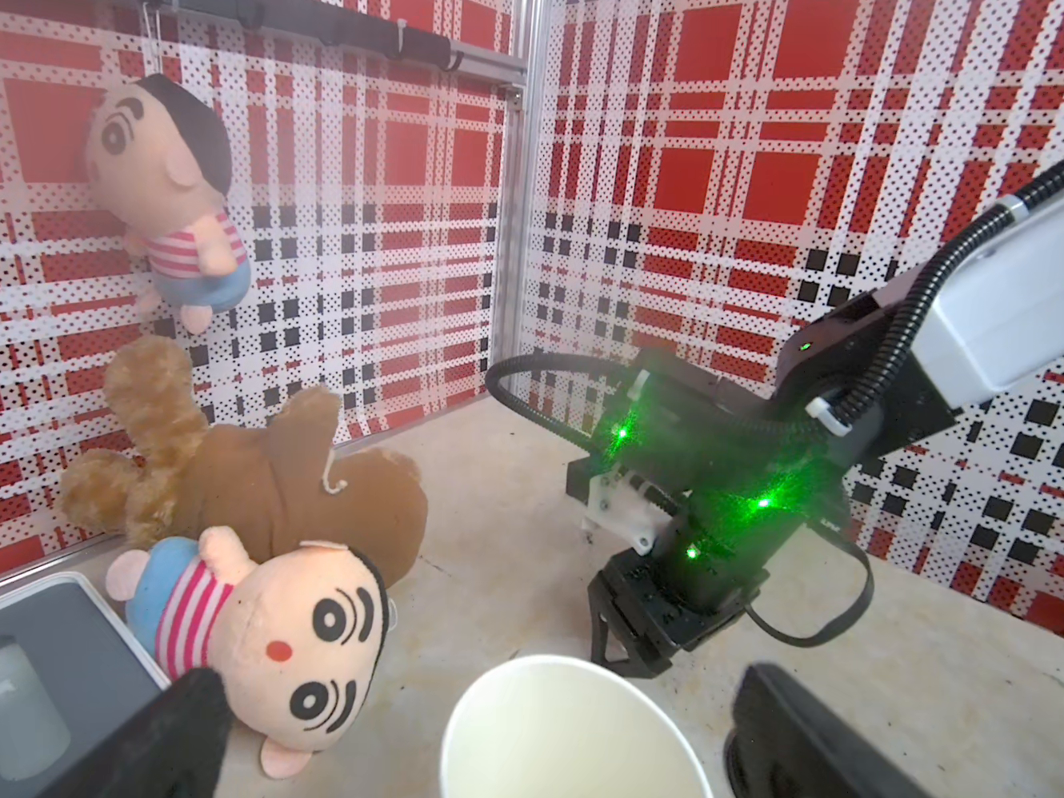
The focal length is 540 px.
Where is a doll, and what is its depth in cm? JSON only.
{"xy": [158, 145], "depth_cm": 39.6}
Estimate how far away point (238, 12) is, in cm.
48.1
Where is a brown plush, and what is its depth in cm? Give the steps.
Location: (238, 478)
Edges: (128, 435), (424, 528)
Size in the image = sqrt((424 - 128)^2 + (528 - 435)^2) = 310 px
Physical size: about 24.7 cm
Distance from the camera = focal length * physical size / size in the image = 540 * 24.7 / 310 = 43.0 cm
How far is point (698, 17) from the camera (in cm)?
65.2
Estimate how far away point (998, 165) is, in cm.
50.2
